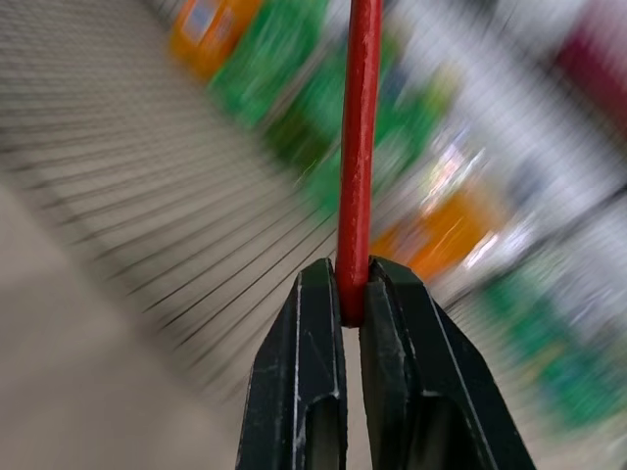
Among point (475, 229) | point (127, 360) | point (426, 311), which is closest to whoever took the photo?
point (426, 311)

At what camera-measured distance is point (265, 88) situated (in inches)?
14.48

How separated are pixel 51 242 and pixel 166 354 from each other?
0.082 meters

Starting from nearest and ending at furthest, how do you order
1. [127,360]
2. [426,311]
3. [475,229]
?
[426,311]
[127,360]
[475,229]

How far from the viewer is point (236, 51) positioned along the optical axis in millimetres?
364

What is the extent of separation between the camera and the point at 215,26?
359 millimetres

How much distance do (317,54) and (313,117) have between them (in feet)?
0.180

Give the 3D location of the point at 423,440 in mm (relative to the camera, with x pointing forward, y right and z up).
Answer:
(61, 18, -33)

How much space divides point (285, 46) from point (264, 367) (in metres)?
0.337

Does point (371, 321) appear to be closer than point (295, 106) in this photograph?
Yes

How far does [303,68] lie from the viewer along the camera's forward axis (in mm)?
351

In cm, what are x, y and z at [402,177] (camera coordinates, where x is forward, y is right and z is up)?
(34.3, 8.0, 4.9)

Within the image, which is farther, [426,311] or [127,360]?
[127,360]

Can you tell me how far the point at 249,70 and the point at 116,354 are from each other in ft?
0.934

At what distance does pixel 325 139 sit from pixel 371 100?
0.917ft

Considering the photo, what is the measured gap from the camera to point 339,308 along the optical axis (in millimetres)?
85

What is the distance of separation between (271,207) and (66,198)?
0.172 m

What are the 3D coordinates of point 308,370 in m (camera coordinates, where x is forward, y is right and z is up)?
(0.062, -0.001, -0.022)

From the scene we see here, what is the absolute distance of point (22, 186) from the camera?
0.203 metres

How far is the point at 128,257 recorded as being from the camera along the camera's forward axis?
0.220 meters

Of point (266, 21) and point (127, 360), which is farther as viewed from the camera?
point (266, 21)

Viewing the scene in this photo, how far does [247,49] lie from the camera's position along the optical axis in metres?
0.360

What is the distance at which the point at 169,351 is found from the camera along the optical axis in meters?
0.201
